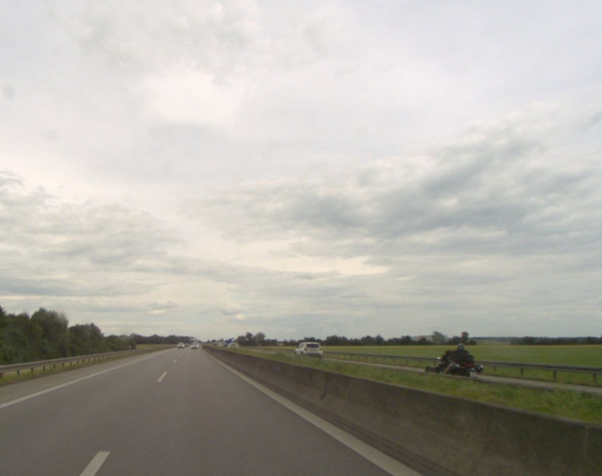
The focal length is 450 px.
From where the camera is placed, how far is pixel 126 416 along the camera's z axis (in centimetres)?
917

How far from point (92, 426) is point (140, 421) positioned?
3.47ft

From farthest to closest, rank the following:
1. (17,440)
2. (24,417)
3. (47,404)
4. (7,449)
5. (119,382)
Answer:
(119,382)
(47,404)
(24,417)
(17,440)
(7,449)

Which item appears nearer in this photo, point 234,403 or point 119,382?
point 234,403

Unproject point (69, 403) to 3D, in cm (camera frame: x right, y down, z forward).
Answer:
(-630, 440, 1084)

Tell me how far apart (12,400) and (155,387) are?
5.09 metres

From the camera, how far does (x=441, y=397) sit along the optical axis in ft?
24.7

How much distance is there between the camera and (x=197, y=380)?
18426 millimetres

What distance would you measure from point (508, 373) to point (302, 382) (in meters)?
9.33

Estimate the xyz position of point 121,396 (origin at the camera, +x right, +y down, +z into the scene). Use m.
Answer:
(-5.40, 4.69, 12.45)

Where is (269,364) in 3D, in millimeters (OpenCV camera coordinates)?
(-1159, 4602, 16561)

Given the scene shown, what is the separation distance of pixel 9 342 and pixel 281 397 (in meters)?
68.5

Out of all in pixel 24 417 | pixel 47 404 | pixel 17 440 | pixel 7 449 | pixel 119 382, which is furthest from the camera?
pixel 119 382

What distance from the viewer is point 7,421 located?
812 cm

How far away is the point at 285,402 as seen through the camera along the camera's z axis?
38.5ft

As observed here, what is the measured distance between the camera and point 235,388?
1511cm

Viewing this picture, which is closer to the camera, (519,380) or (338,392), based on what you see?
(338,392)

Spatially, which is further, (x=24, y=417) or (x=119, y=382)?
(x=119, y=382)

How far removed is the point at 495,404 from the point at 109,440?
5.75m

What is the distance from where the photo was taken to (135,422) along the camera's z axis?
846 centimetres

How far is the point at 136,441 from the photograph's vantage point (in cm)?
667

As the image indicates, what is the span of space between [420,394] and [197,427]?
3985mm

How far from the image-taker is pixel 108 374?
21.2 m
